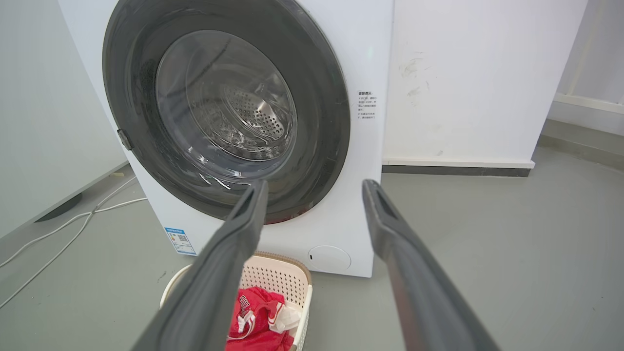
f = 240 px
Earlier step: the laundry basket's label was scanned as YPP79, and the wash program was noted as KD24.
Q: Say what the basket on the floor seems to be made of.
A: Plastic
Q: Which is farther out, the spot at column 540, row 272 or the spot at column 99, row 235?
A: the spot at column 99, row 235
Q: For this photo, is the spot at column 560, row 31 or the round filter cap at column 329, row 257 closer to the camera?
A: the round filter cap at column 329, row 257
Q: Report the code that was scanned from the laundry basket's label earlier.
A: The code scanned from the laundry basket's label was YPP79.
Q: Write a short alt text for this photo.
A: A gripper faces a white front-loading washer with a basket of red and white laundry below it.
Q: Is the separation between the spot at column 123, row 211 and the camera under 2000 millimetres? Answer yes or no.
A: yes
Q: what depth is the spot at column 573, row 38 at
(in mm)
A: 738 millimetres
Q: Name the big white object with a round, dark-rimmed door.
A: A front-loading washing machine
